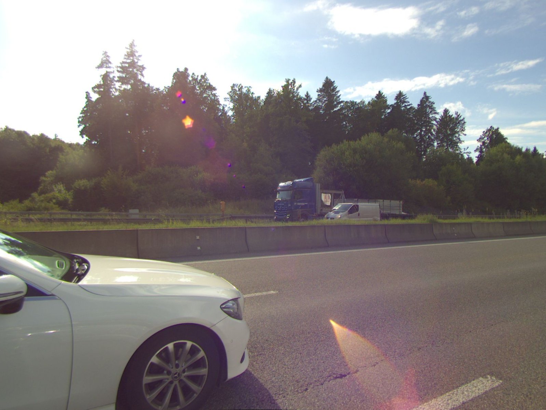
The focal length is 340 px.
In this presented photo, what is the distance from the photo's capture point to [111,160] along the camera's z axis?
76.7m

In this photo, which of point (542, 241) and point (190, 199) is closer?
point (542, 241)

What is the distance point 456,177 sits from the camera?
6160 centimetres

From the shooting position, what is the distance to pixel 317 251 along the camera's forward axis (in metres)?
11.0

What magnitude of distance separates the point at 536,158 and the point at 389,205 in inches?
2687

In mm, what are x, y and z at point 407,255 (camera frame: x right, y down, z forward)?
(4190, 1494, 10650)

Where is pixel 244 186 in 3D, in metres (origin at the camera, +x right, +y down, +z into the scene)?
(-4.04, -2.57, 47.39)

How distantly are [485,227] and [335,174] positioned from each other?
83.1ft

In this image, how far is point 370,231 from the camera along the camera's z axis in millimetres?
14681

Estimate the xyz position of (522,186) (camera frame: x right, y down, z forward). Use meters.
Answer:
(49.84, -3.62, 69.51)

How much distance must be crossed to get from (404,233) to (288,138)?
65167 millimetres

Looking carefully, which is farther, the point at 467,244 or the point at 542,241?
the point at 542,241

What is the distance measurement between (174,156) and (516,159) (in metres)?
70.5

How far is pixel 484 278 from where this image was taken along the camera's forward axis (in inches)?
287

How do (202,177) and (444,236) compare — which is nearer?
(444,236)

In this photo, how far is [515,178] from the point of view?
221 feet

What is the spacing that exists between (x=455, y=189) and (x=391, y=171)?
2037 cm

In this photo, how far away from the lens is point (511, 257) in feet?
34.6

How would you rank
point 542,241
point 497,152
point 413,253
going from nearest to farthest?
1. point 413,253
2. point 542,241
3. point 497,152

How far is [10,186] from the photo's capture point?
7746 cm

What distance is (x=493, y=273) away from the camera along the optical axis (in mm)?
7797

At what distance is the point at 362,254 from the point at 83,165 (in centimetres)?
7871

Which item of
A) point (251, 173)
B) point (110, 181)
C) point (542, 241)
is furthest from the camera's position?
point (251, 173)
